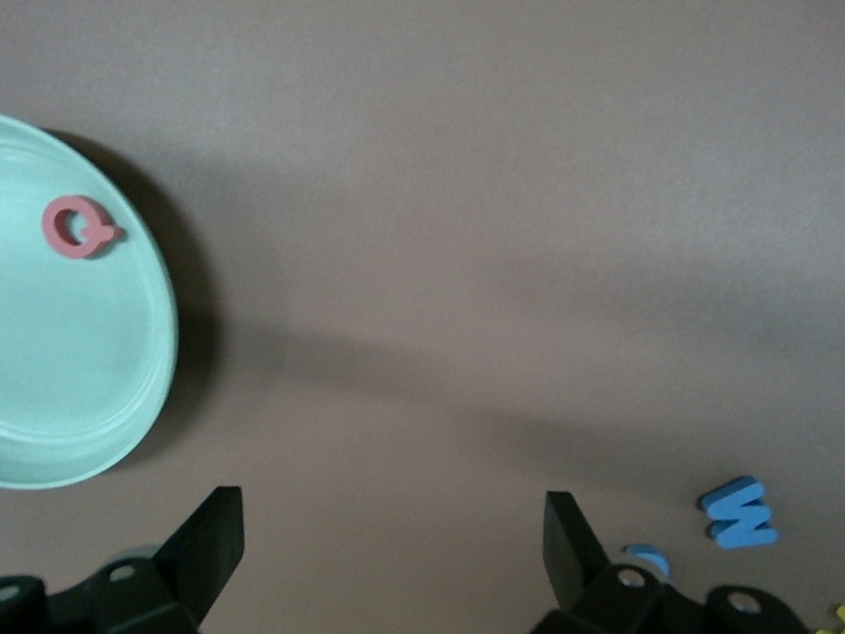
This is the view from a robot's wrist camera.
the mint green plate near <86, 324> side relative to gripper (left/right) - left
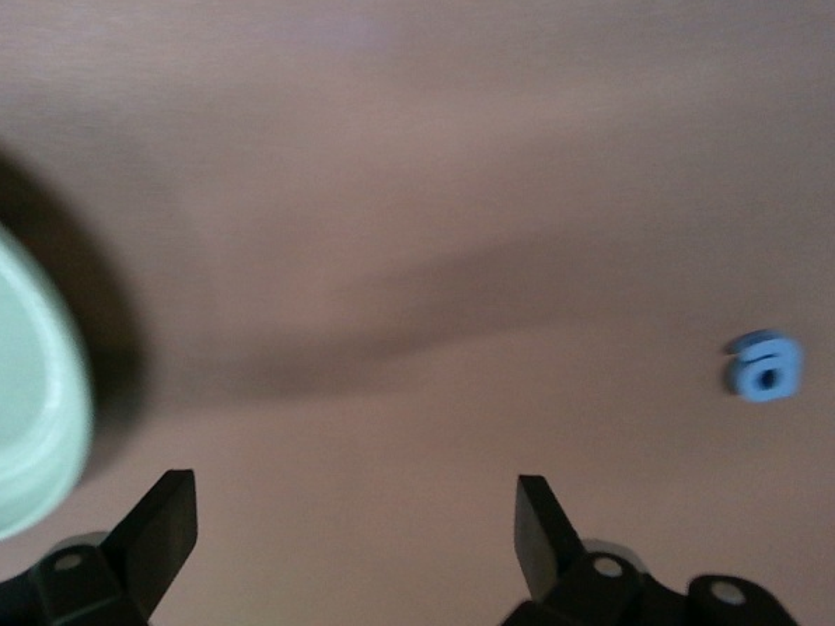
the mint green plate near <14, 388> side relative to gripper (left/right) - left
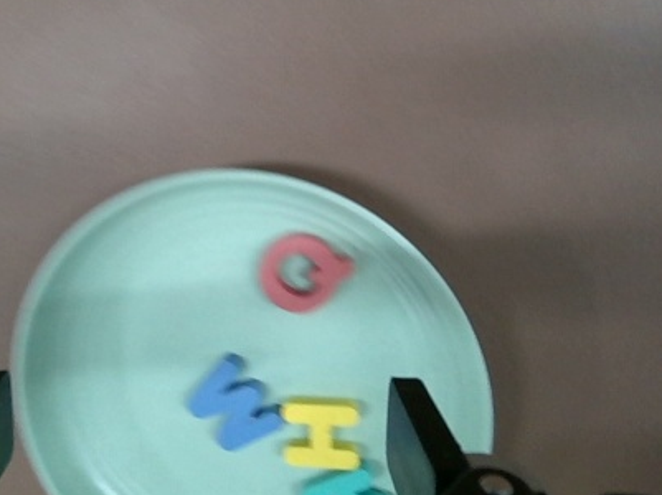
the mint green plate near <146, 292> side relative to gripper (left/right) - left
